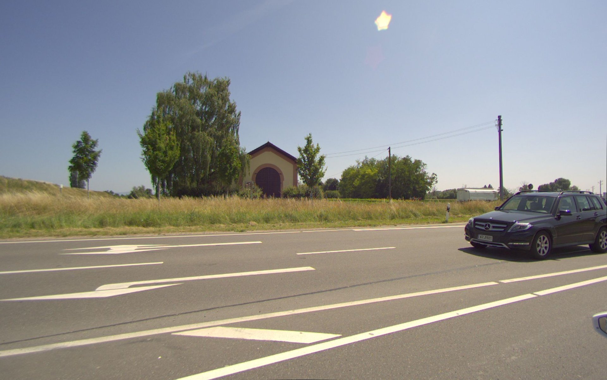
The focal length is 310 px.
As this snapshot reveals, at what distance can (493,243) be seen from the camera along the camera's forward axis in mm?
9302

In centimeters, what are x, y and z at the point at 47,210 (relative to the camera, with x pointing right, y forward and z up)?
(-1130, 1363, -77)

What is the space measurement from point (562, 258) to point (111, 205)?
15649 mm

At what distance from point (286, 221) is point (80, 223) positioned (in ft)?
28.2

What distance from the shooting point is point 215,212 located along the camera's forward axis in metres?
14.6

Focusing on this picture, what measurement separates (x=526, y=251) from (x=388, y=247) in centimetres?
359

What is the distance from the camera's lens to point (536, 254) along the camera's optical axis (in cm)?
783

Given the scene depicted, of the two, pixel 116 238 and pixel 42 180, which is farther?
pixel 42 180

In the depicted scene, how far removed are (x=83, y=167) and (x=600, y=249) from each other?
29.1m

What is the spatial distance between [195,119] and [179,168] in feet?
18.2

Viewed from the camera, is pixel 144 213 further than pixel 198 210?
No

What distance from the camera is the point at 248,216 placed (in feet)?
50.1

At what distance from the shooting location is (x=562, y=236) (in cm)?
792

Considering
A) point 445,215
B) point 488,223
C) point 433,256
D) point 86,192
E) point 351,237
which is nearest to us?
point 433,256

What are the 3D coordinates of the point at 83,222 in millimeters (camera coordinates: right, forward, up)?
(-9114, 12766, -1172)

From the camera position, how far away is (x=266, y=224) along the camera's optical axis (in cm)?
1352

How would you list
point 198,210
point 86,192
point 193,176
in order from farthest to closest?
point 193,176 → point 86,192 → point 198,210

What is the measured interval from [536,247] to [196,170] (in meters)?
32.8

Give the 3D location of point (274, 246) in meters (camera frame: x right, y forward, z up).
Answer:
(-0.83, 8.14, -1.36)

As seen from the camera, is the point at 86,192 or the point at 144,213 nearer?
the point at 144,213

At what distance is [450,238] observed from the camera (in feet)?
33.7

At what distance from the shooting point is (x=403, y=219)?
16.2 meters

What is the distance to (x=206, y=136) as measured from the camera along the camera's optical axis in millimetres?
33756
